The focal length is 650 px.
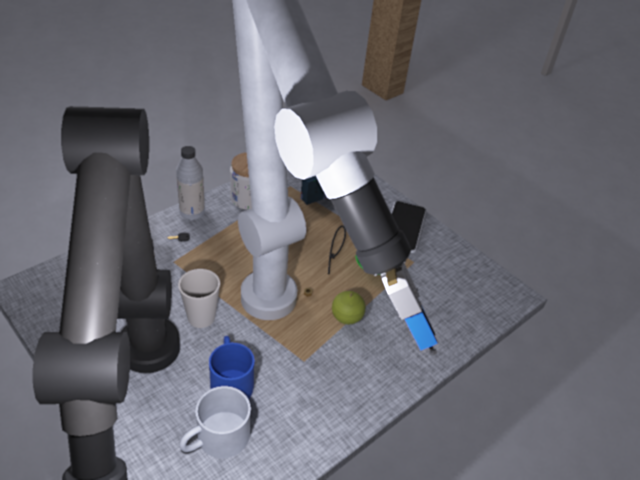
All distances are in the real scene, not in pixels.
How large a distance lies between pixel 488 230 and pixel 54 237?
5.751 feet

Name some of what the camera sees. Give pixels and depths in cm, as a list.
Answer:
- cup (200, 287): 124.3 cm

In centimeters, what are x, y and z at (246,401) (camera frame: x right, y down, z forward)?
(-11.8, 25.9, 104.8)

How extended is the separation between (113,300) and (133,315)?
1.010ft

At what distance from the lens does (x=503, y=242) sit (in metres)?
2.715

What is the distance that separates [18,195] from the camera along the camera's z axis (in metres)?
2.681

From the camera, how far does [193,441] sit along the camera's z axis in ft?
3.508

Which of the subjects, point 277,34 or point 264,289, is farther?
point 264,289

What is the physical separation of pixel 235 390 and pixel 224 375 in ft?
0.356

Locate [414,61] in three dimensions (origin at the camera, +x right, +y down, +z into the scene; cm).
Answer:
(54.9, -103.7, 380.0)

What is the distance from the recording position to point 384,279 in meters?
0.811

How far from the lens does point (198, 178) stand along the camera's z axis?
4.557 ft

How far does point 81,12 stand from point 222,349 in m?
3.423

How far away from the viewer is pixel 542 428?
2083mm

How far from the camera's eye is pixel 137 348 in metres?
1.143

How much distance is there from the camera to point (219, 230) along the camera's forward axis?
1.439 metres

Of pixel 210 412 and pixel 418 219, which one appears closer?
pixel 210 412

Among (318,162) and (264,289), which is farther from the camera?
(264,289)
